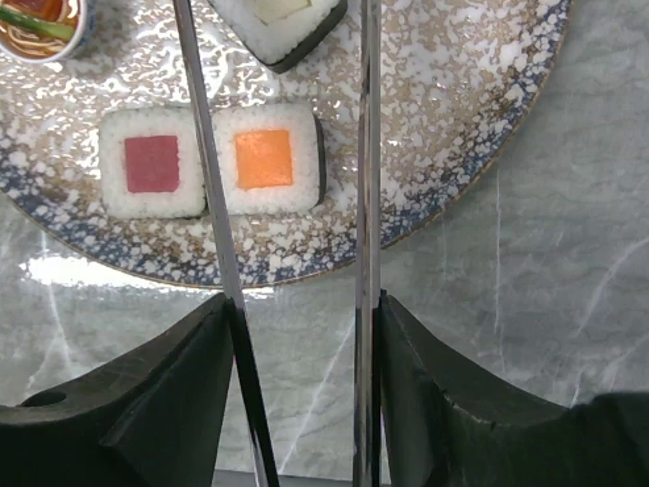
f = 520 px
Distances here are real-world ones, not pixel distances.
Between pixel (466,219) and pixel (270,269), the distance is 8.5 centimeters.
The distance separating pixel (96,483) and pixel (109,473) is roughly 0.3 centimeters.
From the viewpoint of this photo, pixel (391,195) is 20.7 centimeters away.
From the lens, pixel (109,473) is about 6.5 centimeters away.
